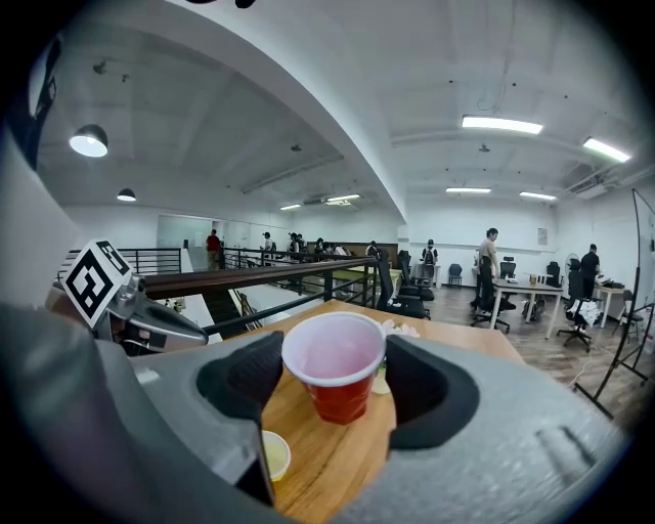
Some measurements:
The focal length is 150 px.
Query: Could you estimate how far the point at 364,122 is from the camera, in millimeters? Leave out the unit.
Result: 1652
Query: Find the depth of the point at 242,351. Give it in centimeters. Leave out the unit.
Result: 6.2
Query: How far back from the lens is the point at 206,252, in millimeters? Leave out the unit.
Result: 4600
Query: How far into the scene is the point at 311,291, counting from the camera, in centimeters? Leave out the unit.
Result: 355.2
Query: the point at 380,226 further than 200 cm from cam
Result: yes
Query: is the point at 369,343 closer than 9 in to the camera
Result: yes
